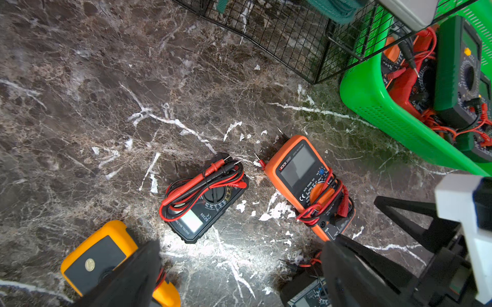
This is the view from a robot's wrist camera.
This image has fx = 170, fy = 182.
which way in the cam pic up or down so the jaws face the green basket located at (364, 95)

Up

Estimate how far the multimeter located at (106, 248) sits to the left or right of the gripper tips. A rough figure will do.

Left: 16 cm

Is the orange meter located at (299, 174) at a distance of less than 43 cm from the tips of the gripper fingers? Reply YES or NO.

YES

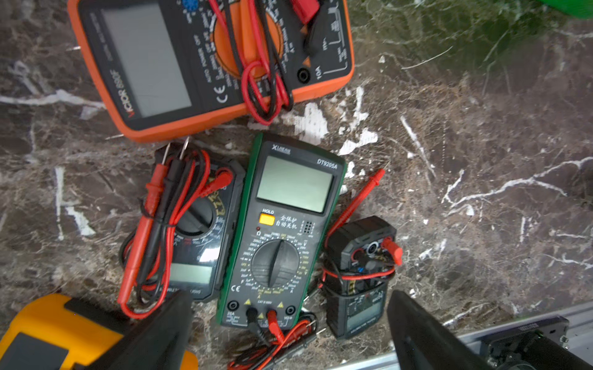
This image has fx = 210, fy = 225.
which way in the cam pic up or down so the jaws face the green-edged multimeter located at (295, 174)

Up

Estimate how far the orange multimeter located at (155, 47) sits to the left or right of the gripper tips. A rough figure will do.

Left: 8 cm

